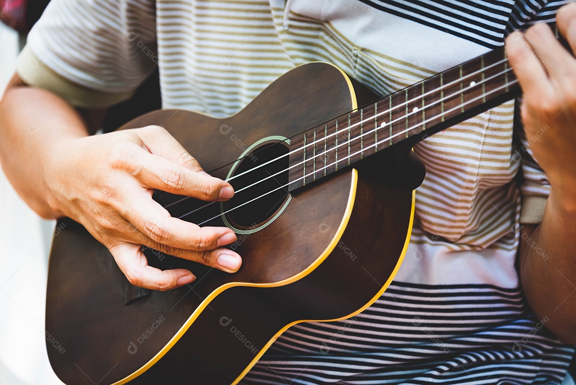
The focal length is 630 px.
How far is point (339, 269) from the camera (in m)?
0.503
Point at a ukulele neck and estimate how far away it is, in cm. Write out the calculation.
Location: (404, 115)
Edges: (290, 166), (567, 46)
Span in pixels = √((567 - 290)² + (166 - 46)²) = 302 px
True span ≈ 22.5 cm
Distance from the camera = focal length · true span / span in pixels = 630 · 22.5 / 302 = 46.9 cm
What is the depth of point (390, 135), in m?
0.479
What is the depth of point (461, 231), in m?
0.568
